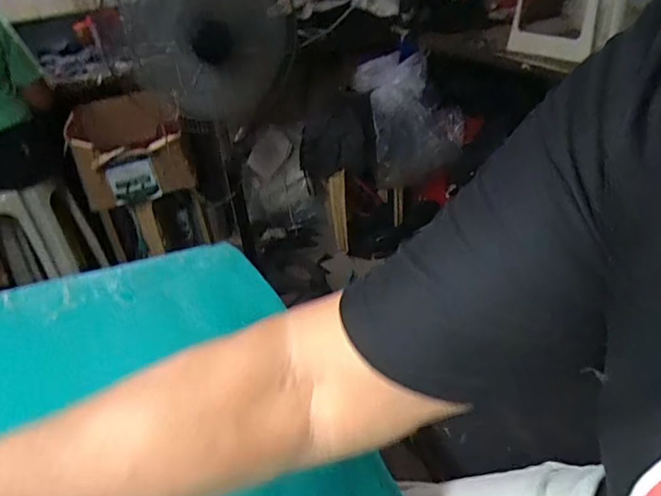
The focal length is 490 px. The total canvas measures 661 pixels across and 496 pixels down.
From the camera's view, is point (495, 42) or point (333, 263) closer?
point (495, 42)

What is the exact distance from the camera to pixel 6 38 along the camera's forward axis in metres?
1.442

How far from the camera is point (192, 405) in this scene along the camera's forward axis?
0.260 meters

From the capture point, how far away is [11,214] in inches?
58.98

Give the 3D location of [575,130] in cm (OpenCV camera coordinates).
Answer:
(9.3, -4.5, 18.8)

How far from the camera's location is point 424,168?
68.30 inches

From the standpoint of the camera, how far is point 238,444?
263mm

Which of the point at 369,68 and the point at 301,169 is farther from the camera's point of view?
the point at 301,169

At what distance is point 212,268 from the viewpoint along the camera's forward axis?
0.606 m

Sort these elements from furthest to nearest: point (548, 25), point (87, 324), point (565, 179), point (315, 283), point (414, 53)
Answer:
point (315, 283)
point (414, 53)
point (548, 25)
point (87, 324)
point (565, 179)

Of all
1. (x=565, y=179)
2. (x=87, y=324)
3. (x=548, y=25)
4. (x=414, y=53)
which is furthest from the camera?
(x=414, y=53)

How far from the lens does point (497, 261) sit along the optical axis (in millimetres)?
220

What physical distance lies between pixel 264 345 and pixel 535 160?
172mm

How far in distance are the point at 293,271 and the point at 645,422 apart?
168.7 cm

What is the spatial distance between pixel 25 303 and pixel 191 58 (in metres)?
0.984

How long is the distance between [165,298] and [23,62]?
1.413 m

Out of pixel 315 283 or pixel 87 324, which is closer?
pixel 87 324

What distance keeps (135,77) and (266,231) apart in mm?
750

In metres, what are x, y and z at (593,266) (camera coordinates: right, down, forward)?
(0.105, 0.007, 0.197)

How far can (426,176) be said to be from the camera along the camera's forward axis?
1772 mm

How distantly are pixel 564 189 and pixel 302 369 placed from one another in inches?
6.40

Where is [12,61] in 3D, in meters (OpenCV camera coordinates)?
(-0.969, -0.567, 1.495)

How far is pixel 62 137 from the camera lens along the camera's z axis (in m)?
1.562
